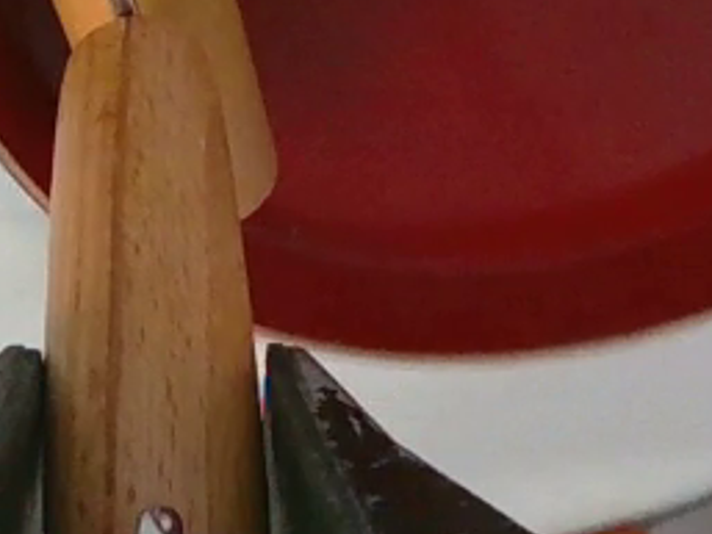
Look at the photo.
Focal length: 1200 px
Q: Which lies at the greater depth: the spot at pixel (511, 136) or the spot at pixel (145, 197)?
A: The spot at pixel (511, 136)
Q: Along the viewing direction, how far away is the rolling pin located at (150, 253)?
A: 0.138 metres
Q: What is the distance between the camera and the spot at pixel (616, 330)?
A: 0.319 metres
Q: Tell me the distance between the camera and the spot at pixel (333, 327).
A: 0.287 metres
Q: Is the distance from the camera to the spot at pixel (699, 12) greater than the distance to the spot at pixel (597, 250)? Answer yes or no.
A: No
Q: Measure the straight-line distance from the spot at pixel (552, 278) to the rolling pin located at (150, 253).
A: 0.198 metres
